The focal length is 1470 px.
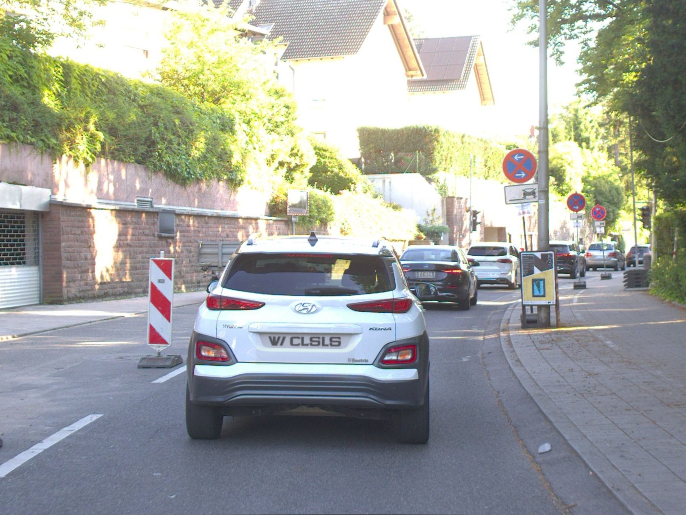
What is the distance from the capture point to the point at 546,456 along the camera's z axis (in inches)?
419

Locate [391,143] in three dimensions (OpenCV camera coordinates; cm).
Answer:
(260, -600, 7831)

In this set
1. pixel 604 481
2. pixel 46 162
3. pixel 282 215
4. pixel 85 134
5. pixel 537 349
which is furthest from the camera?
pixel 282 215

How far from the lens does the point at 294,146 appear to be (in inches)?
2615

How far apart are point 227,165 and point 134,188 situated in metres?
8.60

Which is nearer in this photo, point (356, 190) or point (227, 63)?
point (227, 63)

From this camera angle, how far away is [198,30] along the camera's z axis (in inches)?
2048

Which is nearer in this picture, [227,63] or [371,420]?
[371,420]

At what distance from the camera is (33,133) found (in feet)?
106

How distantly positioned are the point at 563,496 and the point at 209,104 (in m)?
39.5

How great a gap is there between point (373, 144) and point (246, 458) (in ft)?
225

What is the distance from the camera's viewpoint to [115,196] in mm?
37966

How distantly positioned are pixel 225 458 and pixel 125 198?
2899 cm

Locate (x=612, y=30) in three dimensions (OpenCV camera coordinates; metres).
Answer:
(8.49, -7.10, 46.38)

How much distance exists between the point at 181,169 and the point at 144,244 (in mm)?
5520

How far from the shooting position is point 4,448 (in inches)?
407

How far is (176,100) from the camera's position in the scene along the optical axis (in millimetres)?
44245

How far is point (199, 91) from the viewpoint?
5212 cm

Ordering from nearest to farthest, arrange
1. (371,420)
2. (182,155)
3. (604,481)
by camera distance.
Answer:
1. (604,481)
2. (371,420)
3. (182,155)

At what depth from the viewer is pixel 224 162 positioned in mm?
47706

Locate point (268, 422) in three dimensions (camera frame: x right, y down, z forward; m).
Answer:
(-0.54, 1.17, 10.54)

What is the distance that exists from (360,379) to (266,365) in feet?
2.16

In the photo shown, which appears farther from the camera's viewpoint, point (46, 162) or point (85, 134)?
point (85, 134)
